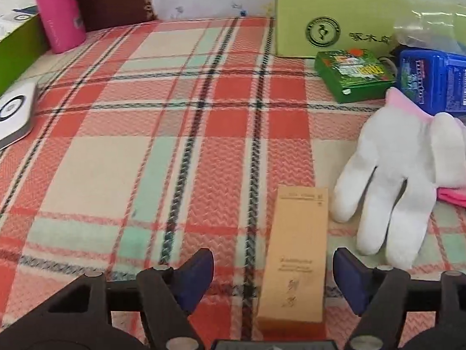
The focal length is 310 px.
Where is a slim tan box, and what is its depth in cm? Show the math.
Pixel: (292, 289)
Opposite edges: (266, 258), (326, 262)
Size in the image = sqrt((326 - 266)^2 + (262 - 258)^2) = 60 px
Real size ≈ 2.9 cm
Depth = focal length * real size / size in the image = 310 * 2.9 / 60 = 15.0 cm
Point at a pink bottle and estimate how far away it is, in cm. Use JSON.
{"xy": [59, 29], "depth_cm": 34.6}
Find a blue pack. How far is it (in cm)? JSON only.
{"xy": [439, 80], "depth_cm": 21.2}
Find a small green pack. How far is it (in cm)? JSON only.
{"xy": [353, 75], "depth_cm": 26.3}
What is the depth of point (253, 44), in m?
0.331
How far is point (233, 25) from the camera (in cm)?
37.4
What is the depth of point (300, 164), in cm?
22.1
